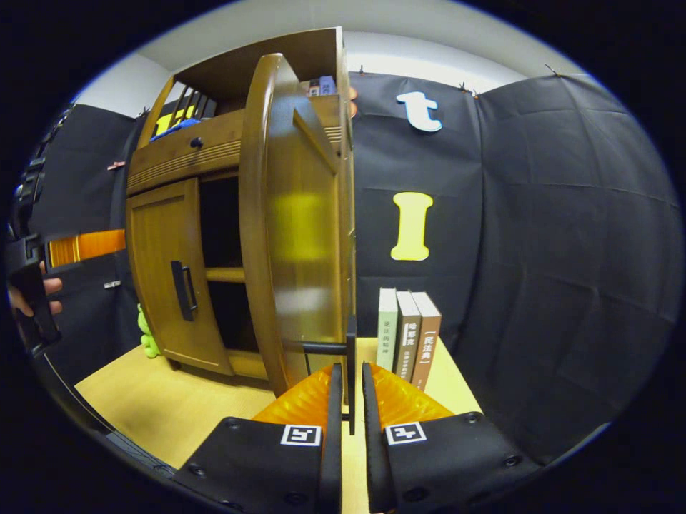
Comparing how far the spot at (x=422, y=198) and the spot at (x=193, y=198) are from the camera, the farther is the spot at (x=422, y=198).
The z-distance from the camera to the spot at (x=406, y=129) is 84 centimeters.
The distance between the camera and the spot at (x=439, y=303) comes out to 101 centimeters.
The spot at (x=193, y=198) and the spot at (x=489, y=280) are 112 centimeters apart.
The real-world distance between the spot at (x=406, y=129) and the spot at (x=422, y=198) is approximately 37 centimeters.
